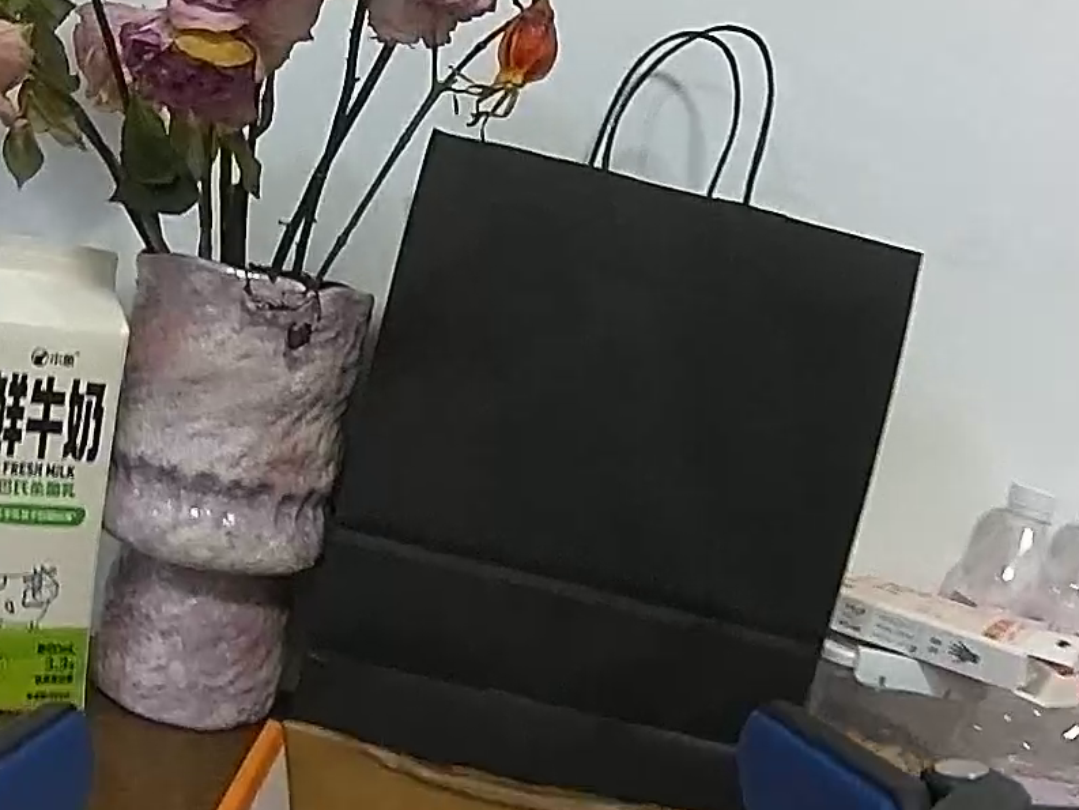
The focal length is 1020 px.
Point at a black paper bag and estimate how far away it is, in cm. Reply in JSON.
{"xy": [615, 421], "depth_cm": 48.3}
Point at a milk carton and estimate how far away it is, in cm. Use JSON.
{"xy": [49, 330], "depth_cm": 45.0}
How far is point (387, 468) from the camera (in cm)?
49.7
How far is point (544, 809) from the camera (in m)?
0.386
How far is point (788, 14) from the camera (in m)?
0.550
